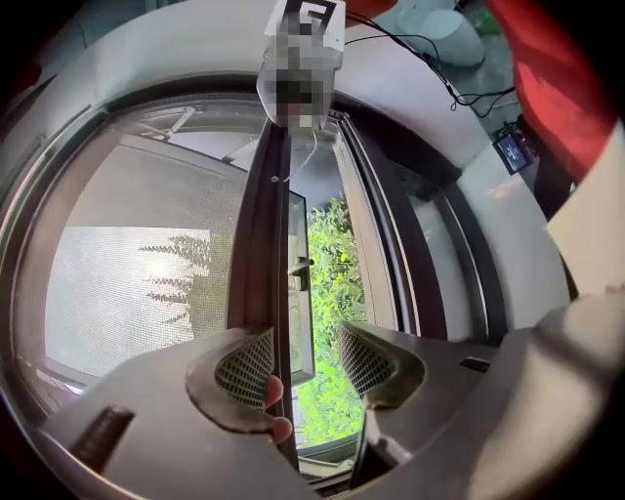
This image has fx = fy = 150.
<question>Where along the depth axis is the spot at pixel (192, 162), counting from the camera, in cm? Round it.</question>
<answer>37 centimeters or so.</answer>
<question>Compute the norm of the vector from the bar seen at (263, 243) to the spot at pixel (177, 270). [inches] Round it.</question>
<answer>~13 inches</answer>
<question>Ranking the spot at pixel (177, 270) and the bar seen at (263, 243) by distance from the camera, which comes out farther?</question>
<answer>the spot at pixel (177, 270)</answer>
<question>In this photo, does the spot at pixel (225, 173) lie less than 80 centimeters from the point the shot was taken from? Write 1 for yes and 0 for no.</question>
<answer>1</answer>
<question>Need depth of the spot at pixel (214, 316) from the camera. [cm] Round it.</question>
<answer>It's roughly 30 centimeters from the lens.</answer>
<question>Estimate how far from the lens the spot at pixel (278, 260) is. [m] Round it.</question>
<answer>0.11 meters, roughly.</answer>
